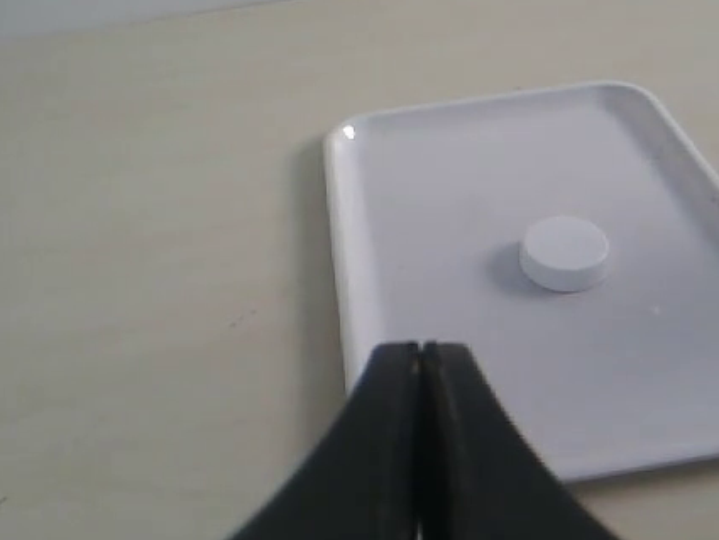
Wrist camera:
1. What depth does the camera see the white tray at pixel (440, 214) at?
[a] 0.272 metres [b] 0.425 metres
b
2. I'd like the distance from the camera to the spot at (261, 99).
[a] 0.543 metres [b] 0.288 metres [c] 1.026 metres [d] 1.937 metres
a
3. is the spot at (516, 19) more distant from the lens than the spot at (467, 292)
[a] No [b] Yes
b
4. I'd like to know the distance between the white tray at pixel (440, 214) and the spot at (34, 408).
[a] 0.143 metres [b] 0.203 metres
b
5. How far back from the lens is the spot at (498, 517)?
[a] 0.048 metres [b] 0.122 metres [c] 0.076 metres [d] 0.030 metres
c
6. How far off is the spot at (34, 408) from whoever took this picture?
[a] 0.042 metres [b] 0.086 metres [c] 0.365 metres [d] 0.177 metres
c
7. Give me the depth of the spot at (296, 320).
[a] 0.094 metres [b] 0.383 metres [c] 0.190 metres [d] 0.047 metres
b
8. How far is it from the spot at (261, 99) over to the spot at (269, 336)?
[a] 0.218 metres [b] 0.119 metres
a
